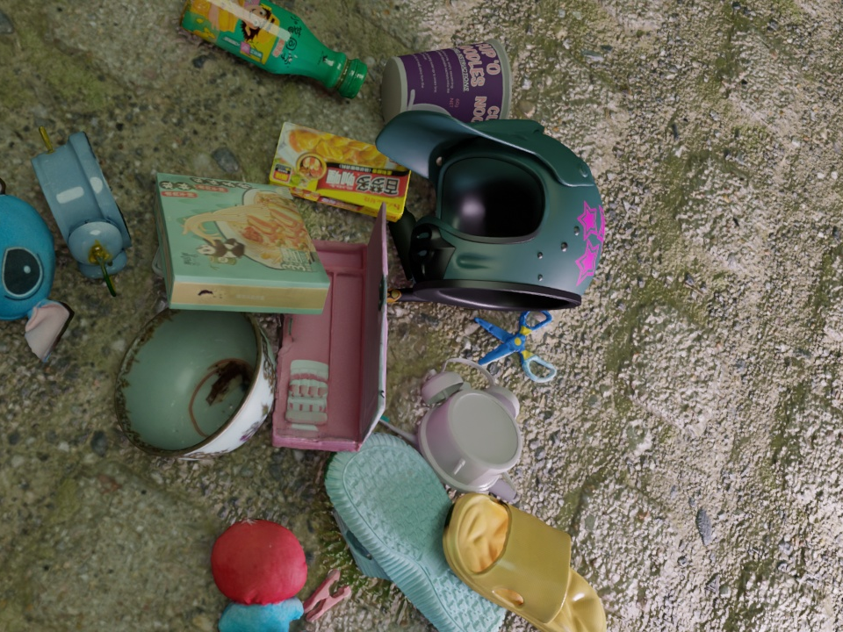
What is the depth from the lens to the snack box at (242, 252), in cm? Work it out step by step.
Edge pixels: (155, 268), (324, 268)
Real size across the line of sight ≈ 16.5 cm
Size in pixels = 324 - 155 = 169 px
Focal length ≈ 810 px
Depth = focal length * real size / size in pixels = 810 * 16.5 / 169 = 79.1 cm
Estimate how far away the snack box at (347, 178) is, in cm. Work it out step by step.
Edge pixels: (274, 154), (408, 190)
Real size across the line of sight ≈ 15.4 cm
Size in pixels = sqrt((408 - 274)^2 + (190 - 154)^2) = 139 px
Depth = focal length * real size / size in pixels = 810 * 15.4 / 139 = 89.7 cm
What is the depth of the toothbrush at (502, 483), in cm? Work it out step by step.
Edge pixels: (378, 423), (516, 490)
Real size across the line of sight ≈ 17.0 cm
Size in pixels = sqrt((516 - 378)^2 + (490 - 423)^2) = 153 px
Depth = focal length * real size / size in pixels = 810 * 17.0 / 153 = 90.0 cm
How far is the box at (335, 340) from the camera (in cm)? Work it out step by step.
Edge pixels: (384, 207), (277, 446)
Real size across the line of sight ≈ 25.6 cm
Size in pixels = sqrt((384 - 277)^2 + (446 - 207)^2) = 262 px
Depth = focal length * real size / size in pixels = 810 * 25.6 / 262 = 79.1 cm
